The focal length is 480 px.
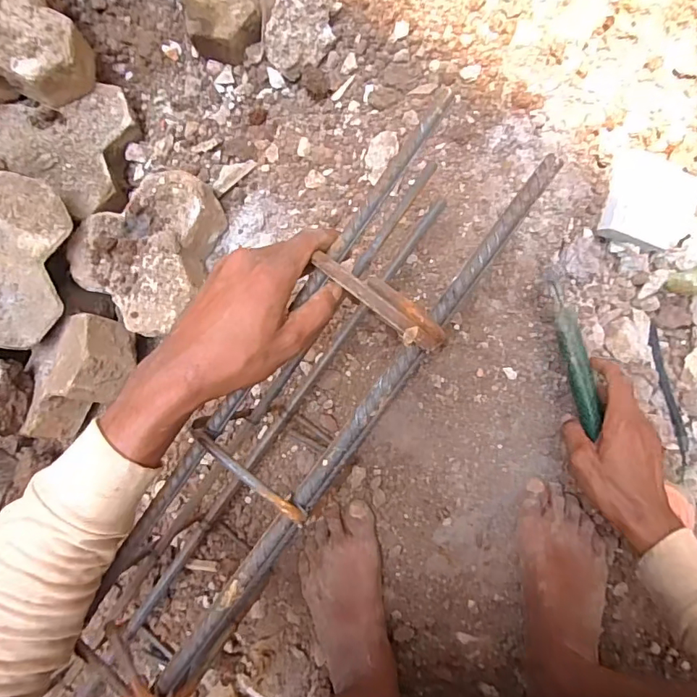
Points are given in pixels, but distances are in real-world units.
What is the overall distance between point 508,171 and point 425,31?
216 mm

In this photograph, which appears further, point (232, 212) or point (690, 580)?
point (232, 212)

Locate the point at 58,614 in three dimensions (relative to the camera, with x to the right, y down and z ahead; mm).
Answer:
(-172, 157, 285)

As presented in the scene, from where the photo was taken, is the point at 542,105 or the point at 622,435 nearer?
the point at 622,435

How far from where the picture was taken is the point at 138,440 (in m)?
0.283

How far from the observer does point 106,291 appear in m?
0.565

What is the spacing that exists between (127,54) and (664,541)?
0.863 metres

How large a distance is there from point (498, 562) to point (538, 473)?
0.106 meters

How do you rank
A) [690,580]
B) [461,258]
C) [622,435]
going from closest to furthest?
[690,580] < [622,435] < [461,258]

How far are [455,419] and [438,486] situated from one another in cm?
7.6

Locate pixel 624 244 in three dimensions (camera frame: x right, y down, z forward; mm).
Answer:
(341, -130, 600)

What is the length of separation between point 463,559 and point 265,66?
0.656 metres

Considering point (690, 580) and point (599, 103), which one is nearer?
point (690, 580)

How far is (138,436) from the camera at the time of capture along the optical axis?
0.928 feet

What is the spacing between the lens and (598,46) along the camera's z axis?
23.03 inches

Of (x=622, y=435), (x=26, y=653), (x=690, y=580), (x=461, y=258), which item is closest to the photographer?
(x=26, y=653)

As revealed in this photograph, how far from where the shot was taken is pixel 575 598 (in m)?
0.501

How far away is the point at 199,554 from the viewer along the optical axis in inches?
22.71

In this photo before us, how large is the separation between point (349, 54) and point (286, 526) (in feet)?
1.890

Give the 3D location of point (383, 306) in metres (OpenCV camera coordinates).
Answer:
(0.022, -0.027, 0.306)

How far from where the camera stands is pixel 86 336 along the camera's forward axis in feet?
1.712

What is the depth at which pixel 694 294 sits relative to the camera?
0.607 metres

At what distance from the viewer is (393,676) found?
48.7 centimetres
